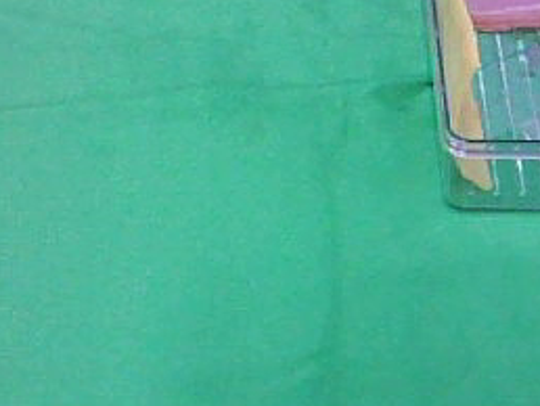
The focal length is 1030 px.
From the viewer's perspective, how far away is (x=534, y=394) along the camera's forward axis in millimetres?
390

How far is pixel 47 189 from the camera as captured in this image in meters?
0.453

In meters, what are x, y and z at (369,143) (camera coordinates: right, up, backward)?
(0.045, 0.027, -0.465)

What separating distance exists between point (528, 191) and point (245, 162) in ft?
0.406

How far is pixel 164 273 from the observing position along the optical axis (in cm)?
42.6

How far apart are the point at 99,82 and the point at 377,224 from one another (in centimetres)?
15.3

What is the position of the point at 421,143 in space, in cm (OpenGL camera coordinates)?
(6.9, 2.7, -46.5)

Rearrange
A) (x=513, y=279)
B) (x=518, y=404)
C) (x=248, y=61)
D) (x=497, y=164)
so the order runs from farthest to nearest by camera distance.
1. (x=248, y=61)
2. (x=497, y=164)
3. (x=513, y=279)
4. (x=518, y=404)

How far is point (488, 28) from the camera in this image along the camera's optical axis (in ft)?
1.653

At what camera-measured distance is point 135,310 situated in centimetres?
41.5

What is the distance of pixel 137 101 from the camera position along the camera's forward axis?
48.3cm

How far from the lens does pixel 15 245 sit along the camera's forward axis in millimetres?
435

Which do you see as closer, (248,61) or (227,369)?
(227,369)

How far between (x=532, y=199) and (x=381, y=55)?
107 millimetres

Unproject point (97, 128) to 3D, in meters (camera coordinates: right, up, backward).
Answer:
(-0.079, 0.034, -0.474)

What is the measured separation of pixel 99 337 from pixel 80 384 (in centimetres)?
2.0

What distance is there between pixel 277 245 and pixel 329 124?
72 mm

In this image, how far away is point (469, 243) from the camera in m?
0.431

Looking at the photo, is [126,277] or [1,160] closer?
[126,277]

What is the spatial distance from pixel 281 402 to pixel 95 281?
0.305 ft

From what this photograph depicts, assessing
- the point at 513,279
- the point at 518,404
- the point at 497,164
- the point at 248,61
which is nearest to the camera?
the point at 518,404

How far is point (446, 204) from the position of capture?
17.46 inches

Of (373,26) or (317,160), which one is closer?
(317,160)
